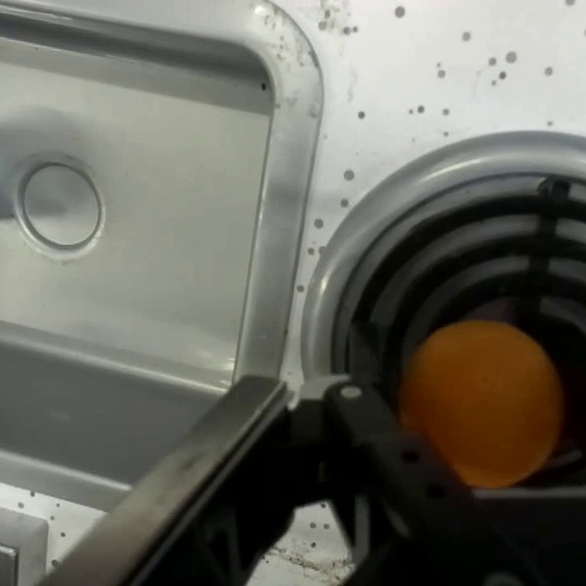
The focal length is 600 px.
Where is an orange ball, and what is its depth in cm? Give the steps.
Pixel: (479, 391)
Edge pixels: (424, 342), (549, 456)
Size in pixels = sqrt((549 - 424)**2 + (456 - 342)**2) = 169 px
True size ~ 3.9 cm
Distance = focal length * true size / size in pixels = 600 * 3.9 / 169 = 13.8 cm
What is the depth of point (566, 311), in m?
0.166
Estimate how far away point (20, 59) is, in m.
0.255
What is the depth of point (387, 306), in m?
0.174
